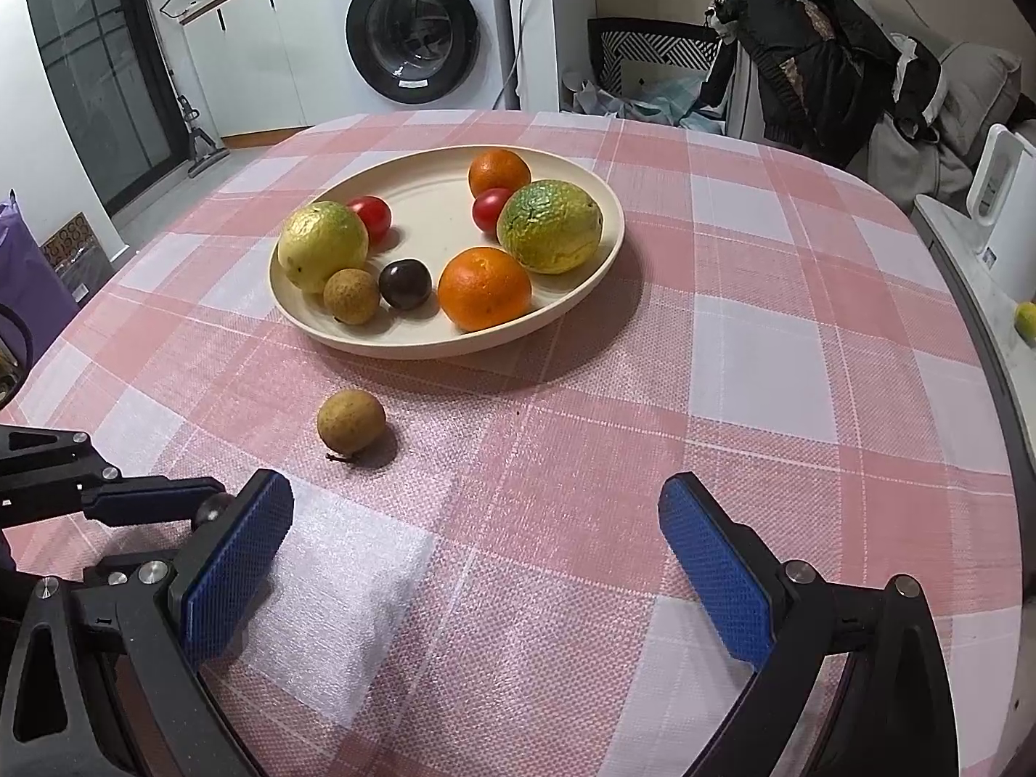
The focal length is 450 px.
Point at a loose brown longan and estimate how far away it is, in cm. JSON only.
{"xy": [351, 420], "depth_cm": 16.2}
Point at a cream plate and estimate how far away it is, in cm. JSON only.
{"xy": [441, 194], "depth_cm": 30.6}
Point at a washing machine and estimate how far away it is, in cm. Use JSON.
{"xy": [419, 12], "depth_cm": 125.3}
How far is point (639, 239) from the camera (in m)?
0.251
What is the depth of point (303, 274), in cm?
21.6
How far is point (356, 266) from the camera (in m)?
0.229
